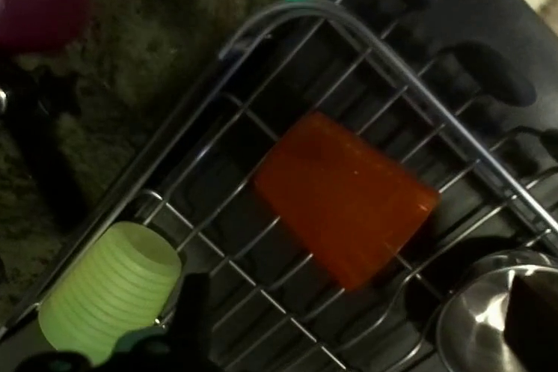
**How far away from the viewer does the orange cup at (346, 199) sit? Answer in centimeters. A rough figure will do. Digits only.**
29

**How far away from the viewer does the dish dryer at (228, 230) sit? Answer in centimeters. A rough figure will do. Digits only.**
40

**Could you tell me whether the orange cup at (346, 199) would fit into a gap 5 centimeters wide? Reply YES or NO.**
NO.

**Kindly provide the distance between the dish dryer at (228, 230) and the orange cup at (346, 199). Answer in centimeters. A rough figure will do. Digits only.**
13

